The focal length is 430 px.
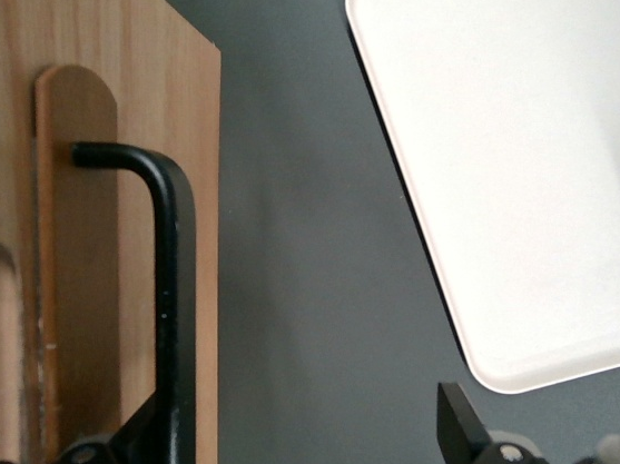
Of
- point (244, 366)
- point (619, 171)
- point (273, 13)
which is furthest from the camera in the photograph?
point (244, 366)

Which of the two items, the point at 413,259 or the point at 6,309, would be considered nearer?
the point at 6,309

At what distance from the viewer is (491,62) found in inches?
13.80

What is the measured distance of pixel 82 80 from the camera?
13.5cm

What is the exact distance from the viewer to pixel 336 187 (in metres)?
0.386

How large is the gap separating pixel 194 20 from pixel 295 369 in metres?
0.339

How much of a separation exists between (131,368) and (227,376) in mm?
282

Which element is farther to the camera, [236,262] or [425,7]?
[236,262]

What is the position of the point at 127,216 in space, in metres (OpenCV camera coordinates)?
(-0.065, -0.006, 0.158)

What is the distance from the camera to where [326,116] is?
38.3cm

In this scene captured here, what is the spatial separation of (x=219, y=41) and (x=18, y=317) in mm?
343

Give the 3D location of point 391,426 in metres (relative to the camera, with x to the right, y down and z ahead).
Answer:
(0.076, 0.182, 0.391)

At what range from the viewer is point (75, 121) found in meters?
0.131

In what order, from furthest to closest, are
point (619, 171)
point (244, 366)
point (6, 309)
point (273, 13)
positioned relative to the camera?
point (244, 366) > point (273, 13) > point (619, 171) > point (6, 309)

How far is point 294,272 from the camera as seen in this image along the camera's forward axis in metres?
0.400

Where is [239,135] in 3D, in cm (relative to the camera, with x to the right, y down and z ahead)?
(-6.4, -8.9, 40.1)

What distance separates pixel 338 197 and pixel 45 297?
287mm

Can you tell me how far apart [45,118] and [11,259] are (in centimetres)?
3.9

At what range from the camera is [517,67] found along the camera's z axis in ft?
1.137

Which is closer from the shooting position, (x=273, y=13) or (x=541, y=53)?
(x=541, y=53)

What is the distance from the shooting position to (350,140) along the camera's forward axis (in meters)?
0.380

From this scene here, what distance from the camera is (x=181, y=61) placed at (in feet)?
0.650

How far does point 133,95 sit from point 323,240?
248mm
